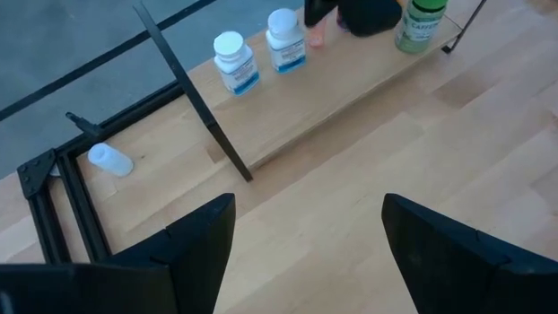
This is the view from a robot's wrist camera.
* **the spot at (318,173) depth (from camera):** 43.2 cm.
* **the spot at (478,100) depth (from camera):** 44.9 cm.
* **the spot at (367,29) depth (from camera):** 28.0 cm.
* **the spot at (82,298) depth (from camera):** 3.8 cm.
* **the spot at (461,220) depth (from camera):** 38.6 cm.
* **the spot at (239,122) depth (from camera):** 42.4 cm.
